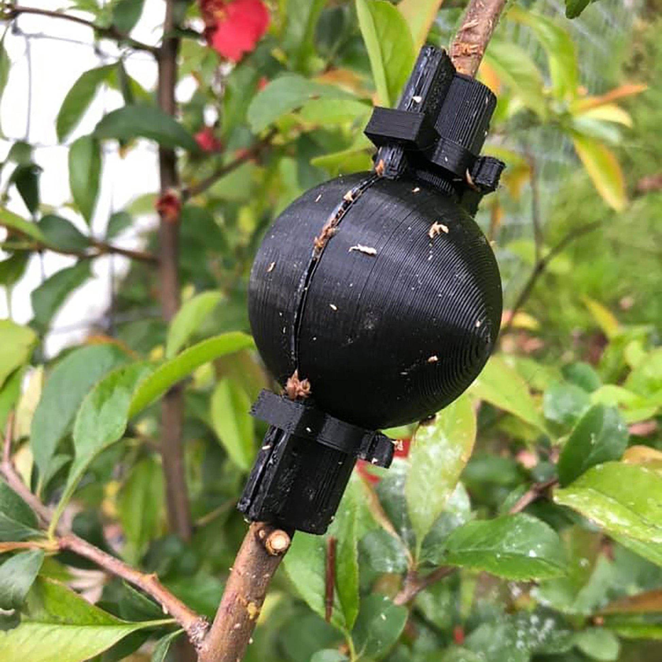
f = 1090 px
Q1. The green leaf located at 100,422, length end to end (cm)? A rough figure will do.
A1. I'd guess 5 centimetres.

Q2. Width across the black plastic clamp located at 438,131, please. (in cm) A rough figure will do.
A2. I'd estimate 3 centimetres.

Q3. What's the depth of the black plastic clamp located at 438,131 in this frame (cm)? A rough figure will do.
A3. 23 centimetres or so.

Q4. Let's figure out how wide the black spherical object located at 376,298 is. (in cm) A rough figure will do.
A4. Best guess: 5 centimetres.

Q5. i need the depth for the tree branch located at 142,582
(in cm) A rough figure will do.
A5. 26 centimetres from the camera.

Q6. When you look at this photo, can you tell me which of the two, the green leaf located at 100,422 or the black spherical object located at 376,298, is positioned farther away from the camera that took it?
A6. The farther one is the green leaf.

